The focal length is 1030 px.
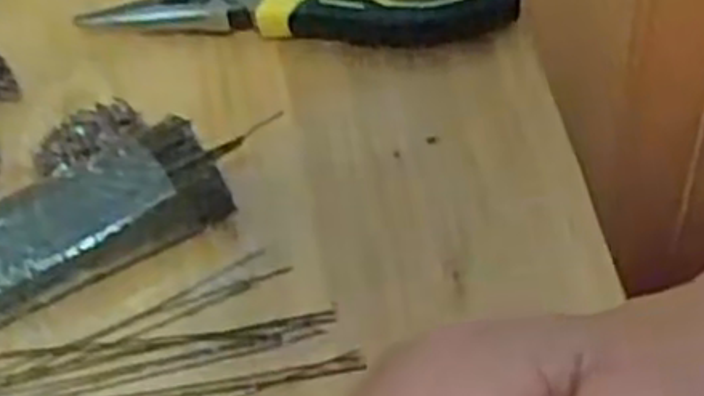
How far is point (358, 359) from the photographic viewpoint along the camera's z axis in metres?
0.32

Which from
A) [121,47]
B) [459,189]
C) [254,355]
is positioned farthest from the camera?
[121,47]

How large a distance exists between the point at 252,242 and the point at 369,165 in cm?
5.0

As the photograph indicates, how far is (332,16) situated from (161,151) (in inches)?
3.47

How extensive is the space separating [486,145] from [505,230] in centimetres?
3.5

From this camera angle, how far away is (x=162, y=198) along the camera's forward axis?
0.33 meters

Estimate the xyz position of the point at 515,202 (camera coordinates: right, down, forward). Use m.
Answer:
(0.055, 0.002, 0.347)

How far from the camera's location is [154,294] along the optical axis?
0.34m

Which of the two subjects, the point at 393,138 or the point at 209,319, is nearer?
the point at 209,319

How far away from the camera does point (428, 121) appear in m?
0.37

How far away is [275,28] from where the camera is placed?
1.303 ft

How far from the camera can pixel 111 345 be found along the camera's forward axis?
328 millimetres

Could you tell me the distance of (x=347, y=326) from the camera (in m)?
0.32

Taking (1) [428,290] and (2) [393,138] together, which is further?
(2) [393,138]

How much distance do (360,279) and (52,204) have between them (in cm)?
9.7

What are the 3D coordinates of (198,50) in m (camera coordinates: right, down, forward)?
(-0.057, -0.055, 0.404)

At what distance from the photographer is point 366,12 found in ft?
1.26

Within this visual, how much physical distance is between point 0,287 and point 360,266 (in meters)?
0.11

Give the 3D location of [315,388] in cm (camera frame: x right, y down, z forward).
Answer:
(-1.1, 5.7, 31.2)

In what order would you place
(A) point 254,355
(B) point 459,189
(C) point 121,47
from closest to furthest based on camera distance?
(A) point 254,355
(B) point 459,189
(C) point 121,47

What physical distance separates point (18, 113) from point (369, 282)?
15.4 cm

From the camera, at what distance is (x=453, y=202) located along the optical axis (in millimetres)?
351
